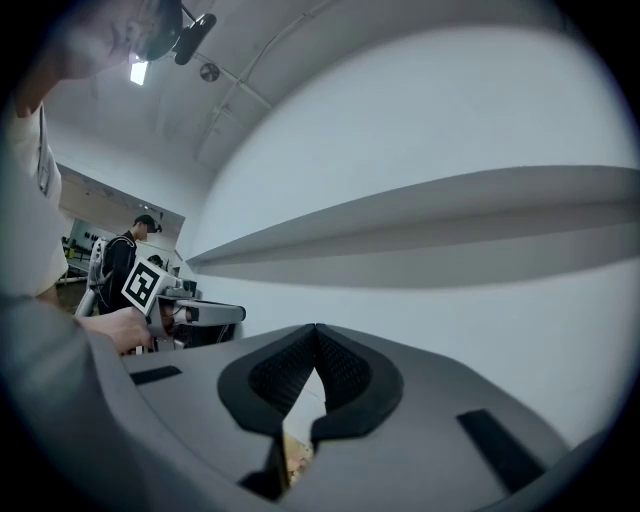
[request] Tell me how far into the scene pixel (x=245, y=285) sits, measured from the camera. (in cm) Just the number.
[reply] 80.1
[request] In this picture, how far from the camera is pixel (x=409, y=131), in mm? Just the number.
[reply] 256
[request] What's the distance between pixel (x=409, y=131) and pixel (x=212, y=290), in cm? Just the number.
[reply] 158.5
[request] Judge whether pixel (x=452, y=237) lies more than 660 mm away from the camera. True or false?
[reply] false
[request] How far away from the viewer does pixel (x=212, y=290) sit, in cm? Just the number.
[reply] 115.5
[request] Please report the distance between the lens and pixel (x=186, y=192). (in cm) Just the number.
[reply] 213.6
